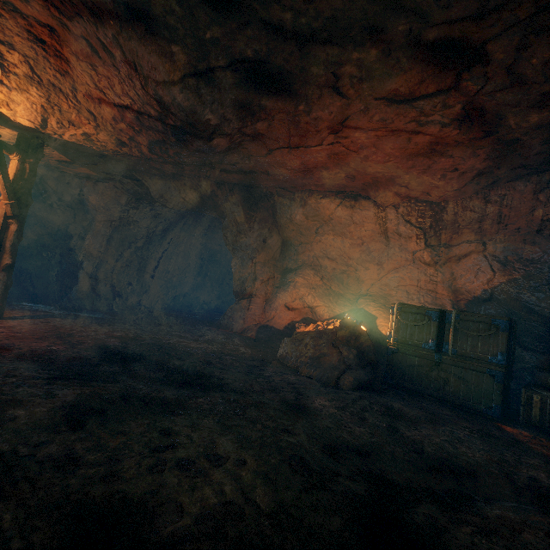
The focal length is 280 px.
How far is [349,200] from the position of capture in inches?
342

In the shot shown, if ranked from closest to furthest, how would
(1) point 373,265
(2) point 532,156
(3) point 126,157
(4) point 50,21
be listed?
(4) point 50,21 → (2) point 532,156 → (3) point 126,157 → (1) point 373,265

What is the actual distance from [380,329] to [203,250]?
1235 cm

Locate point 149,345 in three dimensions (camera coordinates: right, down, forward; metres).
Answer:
(-2.75, 1.54, 6.06)

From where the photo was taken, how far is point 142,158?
815cm

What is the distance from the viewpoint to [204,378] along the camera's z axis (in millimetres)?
4801

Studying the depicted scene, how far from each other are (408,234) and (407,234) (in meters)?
0.03

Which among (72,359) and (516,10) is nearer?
(516,10)

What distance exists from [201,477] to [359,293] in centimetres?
896

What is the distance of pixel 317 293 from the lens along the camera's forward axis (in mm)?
9961

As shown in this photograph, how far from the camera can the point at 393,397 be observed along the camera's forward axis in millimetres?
5090

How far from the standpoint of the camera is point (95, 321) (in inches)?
332

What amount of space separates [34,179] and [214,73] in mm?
5980

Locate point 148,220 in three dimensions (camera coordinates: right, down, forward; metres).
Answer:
(-5.80, -2.50, 12.59)

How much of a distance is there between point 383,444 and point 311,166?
6.38 meters

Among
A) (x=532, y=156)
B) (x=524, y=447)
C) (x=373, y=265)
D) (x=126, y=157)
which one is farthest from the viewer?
(x=373, y=265)

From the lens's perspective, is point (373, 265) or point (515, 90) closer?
point (515, 90)

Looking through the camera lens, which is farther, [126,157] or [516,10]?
[126,157]

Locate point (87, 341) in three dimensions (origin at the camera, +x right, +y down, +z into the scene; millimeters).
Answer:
(-4073, 1445, 5965)

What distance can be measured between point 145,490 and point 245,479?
0.72 metres

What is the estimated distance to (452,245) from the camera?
8.23 m

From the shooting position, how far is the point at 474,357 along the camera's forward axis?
514cm

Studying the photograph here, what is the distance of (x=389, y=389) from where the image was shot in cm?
572
